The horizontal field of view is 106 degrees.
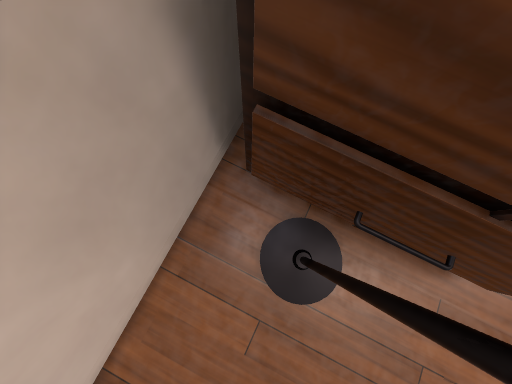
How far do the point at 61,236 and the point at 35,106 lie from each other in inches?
8.06

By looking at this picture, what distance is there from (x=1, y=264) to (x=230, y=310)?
672 millimetres

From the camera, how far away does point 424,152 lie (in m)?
0.261

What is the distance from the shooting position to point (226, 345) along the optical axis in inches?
28.97

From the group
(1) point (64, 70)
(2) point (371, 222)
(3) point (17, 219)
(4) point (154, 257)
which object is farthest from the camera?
(4) point (154, 257)

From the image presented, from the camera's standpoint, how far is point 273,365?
72.7cm

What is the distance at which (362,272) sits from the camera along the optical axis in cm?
80.5

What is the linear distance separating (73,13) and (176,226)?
2.119ft

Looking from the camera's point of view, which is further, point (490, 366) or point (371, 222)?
point (371, 222)

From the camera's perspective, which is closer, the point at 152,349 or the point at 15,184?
the point at 15,184

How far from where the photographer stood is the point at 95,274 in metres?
0.431

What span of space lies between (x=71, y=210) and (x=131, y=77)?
0.744 feet

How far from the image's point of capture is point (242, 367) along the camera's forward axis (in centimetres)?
72.3

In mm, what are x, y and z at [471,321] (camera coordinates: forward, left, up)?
(778, -862, -518)

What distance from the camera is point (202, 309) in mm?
759

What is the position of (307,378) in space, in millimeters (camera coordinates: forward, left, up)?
(721, -191, -691)

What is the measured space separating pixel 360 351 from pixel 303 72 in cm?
97.3

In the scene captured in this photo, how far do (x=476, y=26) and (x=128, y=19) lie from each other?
0.361m

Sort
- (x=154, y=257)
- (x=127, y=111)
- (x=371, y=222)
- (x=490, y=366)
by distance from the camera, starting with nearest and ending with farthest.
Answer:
1. (x=490, y=366)
2. (x=127, y=111)
3. (x=371, y=222)
4. (x=154, y=257)

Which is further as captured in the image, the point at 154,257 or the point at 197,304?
the point at 197,304

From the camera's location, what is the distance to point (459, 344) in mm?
180

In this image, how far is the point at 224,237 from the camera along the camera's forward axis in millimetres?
818

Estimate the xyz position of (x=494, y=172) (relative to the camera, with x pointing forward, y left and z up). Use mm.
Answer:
(239, -293, 24)
